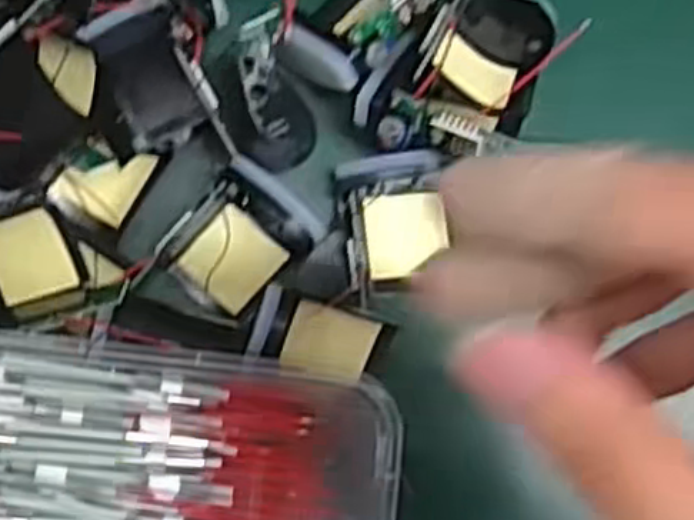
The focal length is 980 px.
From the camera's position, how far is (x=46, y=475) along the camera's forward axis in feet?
0.82

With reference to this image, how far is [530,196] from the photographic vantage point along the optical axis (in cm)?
15.6

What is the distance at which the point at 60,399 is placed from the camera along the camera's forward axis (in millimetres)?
250

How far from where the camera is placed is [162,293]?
305 mm

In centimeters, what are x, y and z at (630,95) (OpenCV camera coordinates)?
(9.1, -5.4, 35.6)

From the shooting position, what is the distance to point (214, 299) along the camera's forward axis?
11.98 inches

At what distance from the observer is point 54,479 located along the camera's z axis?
25.1cm

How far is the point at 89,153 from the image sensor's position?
28.1 cm

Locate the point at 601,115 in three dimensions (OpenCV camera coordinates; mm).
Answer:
(83, -48, 356)

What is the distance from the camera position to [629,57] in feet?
1.16

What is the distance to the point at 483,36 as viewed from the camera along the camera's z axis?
0.32 meters

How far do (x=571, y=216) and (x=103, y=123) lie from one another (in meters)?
0.17

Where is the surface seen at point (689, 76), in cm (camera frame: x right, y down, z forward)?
(10.9, -5.9, 35.4)
